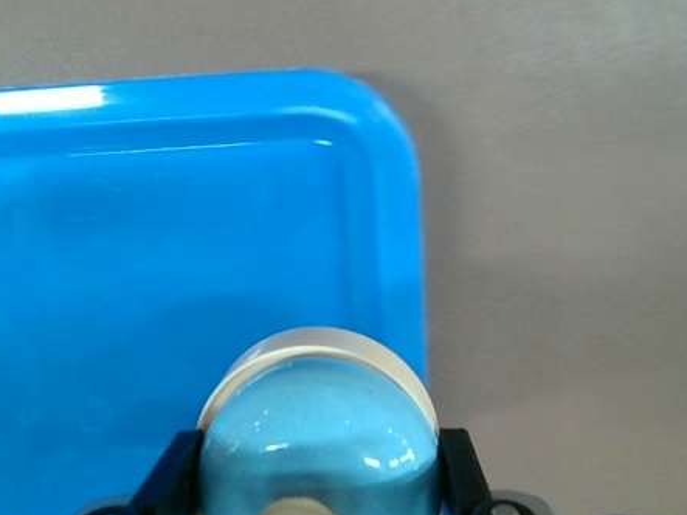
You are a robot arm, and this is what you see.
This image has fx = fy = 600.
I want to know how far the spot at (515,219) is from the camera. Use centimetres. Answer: 23.1 centimeters.
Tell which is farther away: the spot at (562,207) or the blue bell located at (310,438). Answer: The spot at (562,207).
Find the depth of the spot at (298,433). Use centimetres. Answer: 13.0 centimeters.
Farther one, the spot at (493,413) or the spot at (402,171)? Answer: The spot at (493,413).
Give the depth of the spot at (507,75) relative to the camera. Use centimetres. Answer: 21.8 centimeters.
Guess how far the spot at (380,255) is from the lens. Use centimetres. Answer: 20.5 centimeters.
